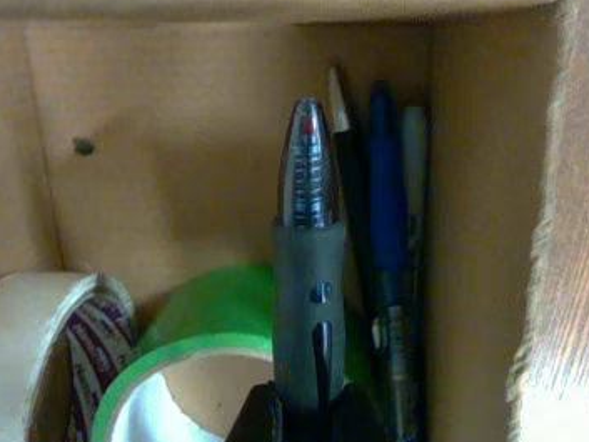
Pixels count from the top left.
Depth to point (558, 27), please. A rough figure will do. It's about 7 cm away.
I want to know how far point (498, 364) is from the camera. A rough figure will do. It's roughly 10 cm from the lens.
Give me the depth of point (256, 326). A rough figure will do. It's 15 cm away.
